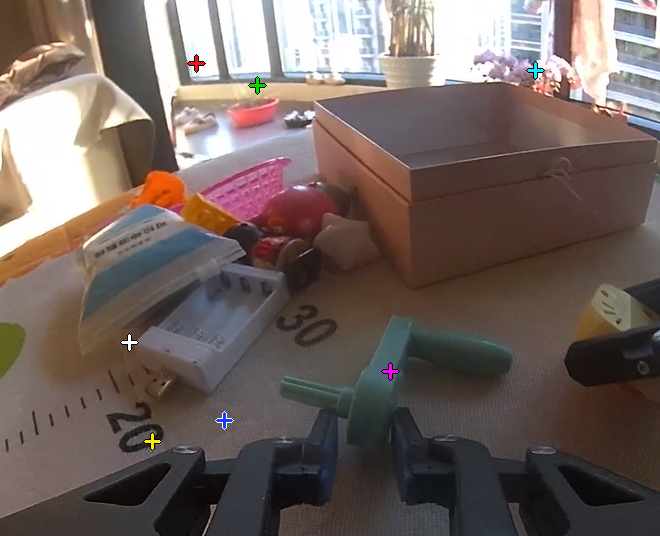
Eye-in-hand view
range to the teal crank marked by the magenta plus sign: 139 mm
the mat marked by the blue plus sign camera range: 180 mm
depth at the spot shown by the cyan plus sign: 1503 mm
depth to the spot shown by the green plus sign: 3141 mm
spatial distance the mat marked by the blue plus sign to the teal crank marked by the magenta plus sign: 83 mm
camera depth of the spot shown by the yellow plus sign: 173 mm
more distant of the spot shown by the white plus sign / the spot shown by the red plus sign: the spot shown by the red plus sign
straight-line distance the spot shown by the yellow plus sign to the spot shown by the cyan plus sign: 1809 mm
